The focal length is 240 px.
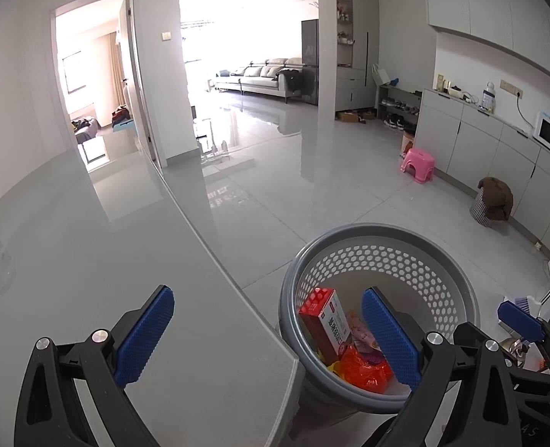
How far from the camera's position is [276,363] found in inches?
6.84

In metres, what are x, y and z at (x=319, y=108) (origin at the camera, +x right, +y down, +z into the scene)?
(0.715, -1.813, 3.361)

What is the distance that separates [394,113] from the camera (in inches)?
127.52

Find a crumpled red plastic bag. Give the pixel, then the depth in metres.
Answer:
[364,372], 0.257 metres

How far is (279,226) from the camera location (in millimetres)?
1456

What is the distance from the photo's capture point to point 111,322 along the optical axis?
19.1cm

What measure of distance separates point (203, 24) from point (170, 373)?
6907mm

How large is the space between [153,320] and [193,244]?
20.6 cm

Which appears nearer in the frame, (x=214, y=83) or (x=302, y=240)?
(x=302, y=240)

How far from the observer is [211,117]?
11.548ft

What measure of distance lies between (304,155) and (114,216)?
2.11 meters

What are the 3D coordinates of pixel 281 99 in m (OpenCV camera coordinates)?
(0.145, -2.562, 4.401)

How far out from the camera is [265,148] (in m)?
2.40

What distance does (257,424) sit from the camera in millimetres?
132

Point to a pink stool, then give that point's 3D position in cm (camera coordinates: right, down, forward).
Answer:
[418,165], at (131.8, -53.0, 182.6)

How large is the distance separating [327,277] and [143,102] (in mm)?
2316

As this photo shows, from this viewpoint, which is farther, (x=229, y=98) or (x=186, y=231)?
(x=229, y=98)

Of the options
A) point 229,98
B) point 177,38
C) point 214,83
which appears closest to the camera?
point 177,38

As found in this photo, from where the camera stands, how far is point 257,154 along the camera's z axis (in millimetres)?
2280

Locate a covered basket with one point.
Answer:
[492, 203]

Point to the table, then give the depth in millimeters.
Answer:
(115,272), 244 millimeters

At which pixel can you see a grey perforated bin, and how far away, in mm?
[379, 261], 362 mm
